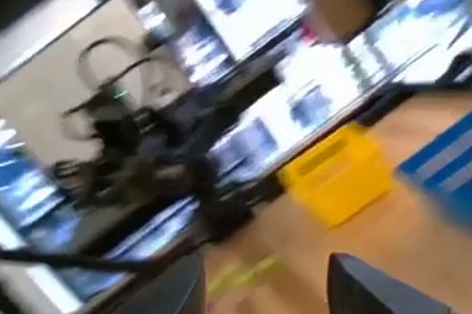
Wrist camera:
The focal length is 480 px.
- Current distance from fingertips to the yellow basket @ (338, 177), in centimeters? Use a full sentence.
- The gap between the jaw tips and the yellow basket is about 44.6 cm.
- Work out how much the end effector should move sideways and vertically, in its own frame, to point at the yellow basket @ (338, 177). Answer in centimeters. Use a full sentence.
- The alignment correction needed for the yellow basket @ (338, 177) in the gripper frame is 11.4 cm right and 11.8 cm down.
